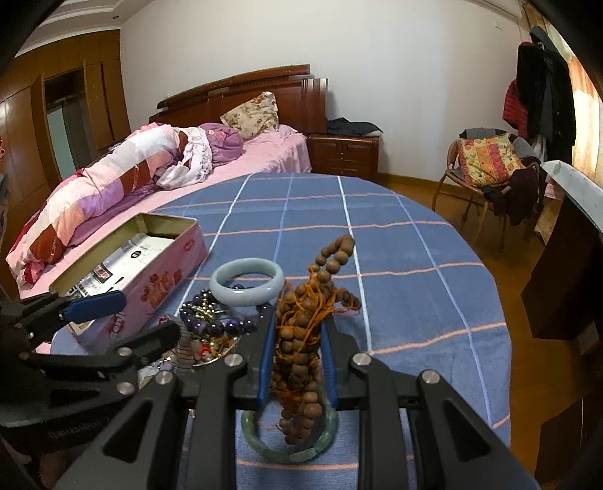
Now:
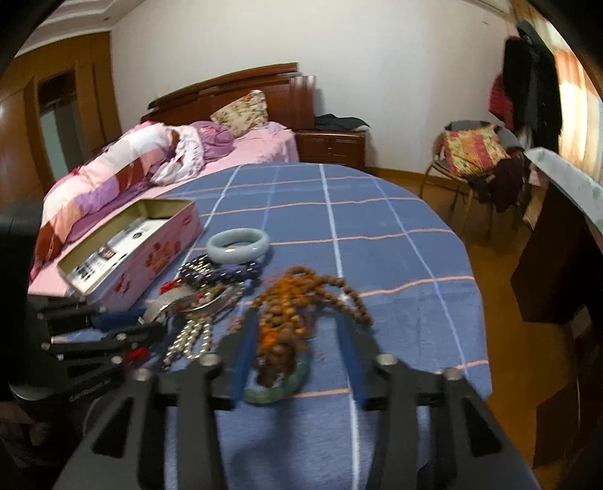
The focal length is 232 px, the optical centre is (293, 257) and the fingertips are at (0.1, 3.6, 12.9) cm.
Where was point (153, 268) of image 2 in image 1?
[150, 302]
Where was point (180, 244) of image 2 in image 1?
[181, 272]
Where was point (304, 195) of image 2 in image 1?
[321, 216]
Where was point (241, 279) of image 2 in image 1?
[250, 329]
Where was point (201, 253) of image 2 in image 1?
[205, 286]
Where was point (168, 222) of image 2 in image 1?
[167, 247]
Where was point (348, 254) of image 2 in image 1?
[374, 296]
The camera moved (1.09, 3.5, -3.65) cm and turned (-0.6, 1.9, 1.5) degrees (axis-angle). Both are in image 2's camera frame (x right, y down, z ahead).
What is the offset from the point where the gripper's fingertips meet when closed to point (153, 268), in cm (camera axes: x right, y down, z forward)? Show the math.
Same point in image 1: (150, 302)
Lens distortion: too large to triangulate
Depth ≈ 23.2 cm
Right of the camera ≈ -16.2 cm
Down from the camera ≈ 1.3 cm
Offset = (right, down, depth) - fingertips = (-16.2, 1.3, 23.2) - (0.1, 3.6, 12.9) = (-16.3, -2.3, 10.3) cm
Between the fingers? no
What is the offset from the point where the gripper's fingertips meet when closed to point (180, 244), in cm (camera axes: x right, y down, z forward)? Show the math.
Same point in image 1: (181, 272)
Lens distortion: too large to triangulate
Depth ≈ 27.4 cm
Right of the camera ≈ -14.6 cm
Down from the camera ≈ -1.8 cm
Offset = (right, down, depth) - fingertips = (-14.6, -1.8, 27.4) - (0.1, 3.6, 12.9) = (-14.7, -5.4, 14.5) cm
Between the fingers? no
